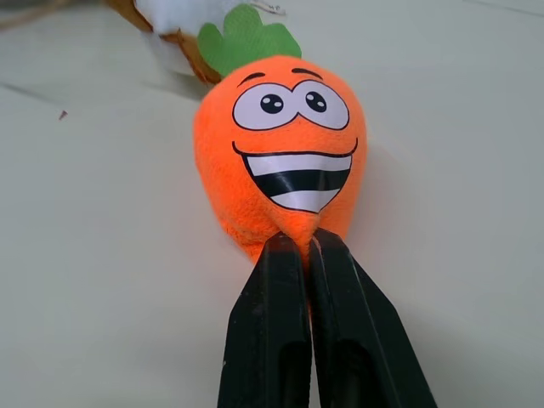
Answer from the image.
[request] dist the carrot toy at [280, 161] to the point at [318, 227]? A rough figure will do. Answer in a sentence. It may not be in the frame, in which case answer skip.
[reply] The segment joining the carrot toy at [280, 161] and the point at [318, 227] has a length of 23 mm.
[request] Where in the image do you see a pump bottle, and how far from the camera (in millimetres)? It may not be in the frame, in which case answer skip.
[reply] skip
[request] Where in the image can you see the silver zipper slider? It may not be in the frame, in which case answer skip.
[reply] skip
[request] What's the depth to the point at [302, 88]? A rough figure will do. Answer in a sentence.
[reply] The point at [302, 88] appears at a camera distance of 112 mm.
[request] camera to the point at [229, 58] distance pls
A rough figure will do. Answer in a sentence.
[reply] Seen from the camera, the point at [229, 58] lies at a depth of 156 mm.
